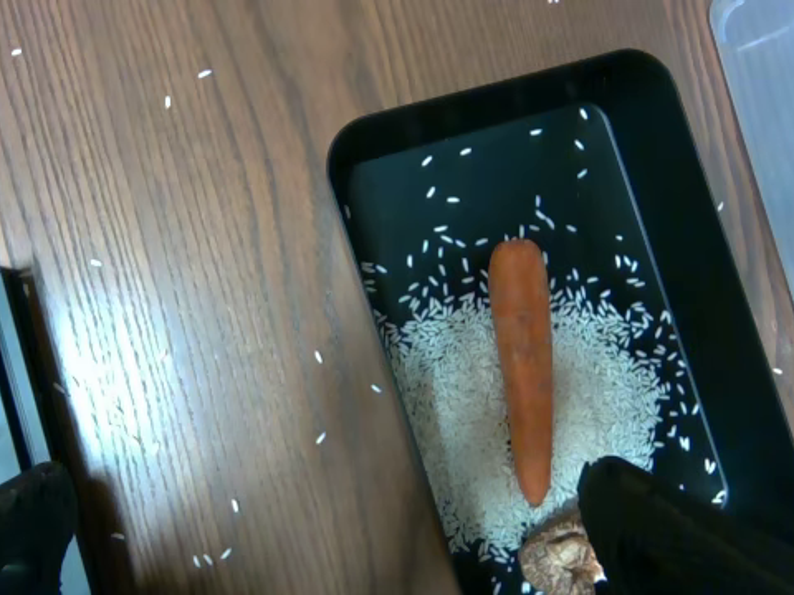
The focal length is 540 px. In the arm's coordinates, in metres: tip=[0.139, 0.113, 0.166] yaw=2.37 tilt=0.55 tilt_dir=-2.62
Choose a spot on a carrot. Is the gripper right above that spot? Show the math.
Carrot: pixel (523, 364)
Where the gripper would land: (268, 388)
Offset right in the image ≈ 0.124 m
Offset up in the image ≈ 0.013 m
Image right, in the arm's axes = (cos(yaw), sin(yaw)) = (cos(2.37), sin(2.37)) = (-0.717, 0.697)
Image up, in the arm's axes = (-sin(yaw), cos(yaw)) = (-0.697, -0.717)
Move = offset right * image right + offset up * image up = 0.124 * (-0.717, 0.697) + 0.013 * (-0.697, -0.717) = (-0.098, 0.077) m
Goal = tip + move = (0.139, 0.113) + (-0.098, 0.077) = (0.041, 0.190) m
Distance to move = sqrt((-0.098)^2 + 0.077^2) = 0.125 m
Lined up (within 0.02 m)? 0.125 >= 0.02, so no
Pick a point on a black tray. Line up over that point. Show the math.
Black tray: pixel (359, 184)
Where the gripper would land: (268, 388)
Offset right in the image ≈ 0.045 m
Offset up in the image ≈ 0.105 m
Image right, in the arm's axes = (cos(yaw), sin(yaw)) = (cos(2.37), sin(2.37)) = (-0.717, 0.697)
Image up, in the arm's axes = (-sin(yaw), cos(yaw)) = (-0.697, -0.717)
Move = offset right * image right + offset up * image up = 0.045 * (-0.717, 0.697) + 0.105 * (-0.697, -0.717) = (-0.105, -0.044) m
Goal = tip + move = (0.139, 0.113) + (-0.105, -0.044) = (0.034, 0.069) m
Distance to move = sqrt((-0.105)^2 + (-0.044)^2) = 0.114 m
Lined up already (within 0.02 m)? 0.114 >= 0.02, so no
